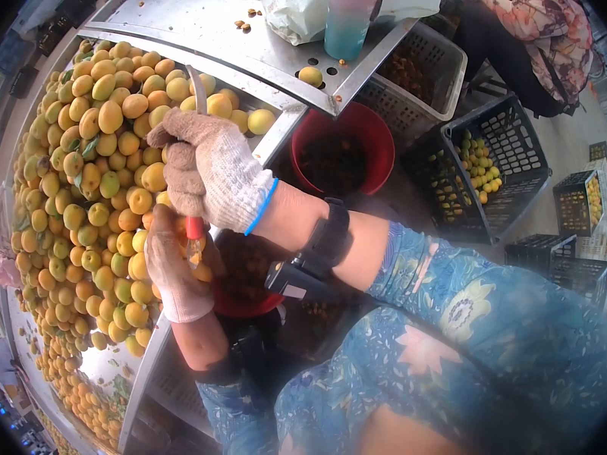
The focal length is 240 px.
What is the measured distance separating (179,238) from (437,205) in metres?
0.774

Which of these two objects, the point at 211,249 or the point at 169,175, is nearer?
the point at 169,175

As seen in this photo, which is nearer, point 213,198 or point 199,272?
point 213,198

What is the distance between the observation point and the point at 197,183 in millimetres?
182

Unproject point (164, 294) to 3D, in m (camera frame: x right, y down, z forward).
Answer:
(-0.143, 0.070, 0.205)

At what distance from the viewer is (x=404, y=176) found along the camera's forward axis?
767mm

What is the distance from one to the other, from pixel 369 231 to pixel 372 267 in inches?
1.33

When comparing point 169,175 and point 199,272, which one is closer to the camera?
point 169,175

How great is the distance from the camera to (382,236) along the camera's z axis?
216 mm

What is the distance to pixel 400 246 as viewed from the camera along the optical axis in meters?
0.214

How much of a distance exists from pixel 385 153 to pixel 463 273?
1.469 feet

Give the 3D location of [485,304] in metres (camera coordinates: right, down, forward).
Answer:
(0.139, 0.060, 0.133)

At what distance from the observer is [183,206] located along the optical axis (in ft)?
0.618

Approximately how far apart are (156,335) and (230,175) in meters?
0.318

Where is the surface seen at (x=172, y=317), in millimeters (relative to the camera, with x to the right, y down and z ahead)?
(-140, 97, 210)

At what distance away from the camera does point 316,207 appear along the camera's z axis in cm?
20.7

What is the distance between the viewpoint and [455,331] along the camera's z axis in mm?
150

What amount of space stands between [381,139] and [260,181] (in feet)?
1.548

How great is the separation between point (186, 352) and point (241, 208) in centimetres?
18.8

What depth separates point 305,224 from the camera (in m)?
0.201

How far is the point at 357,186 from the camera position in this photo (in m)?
0.688
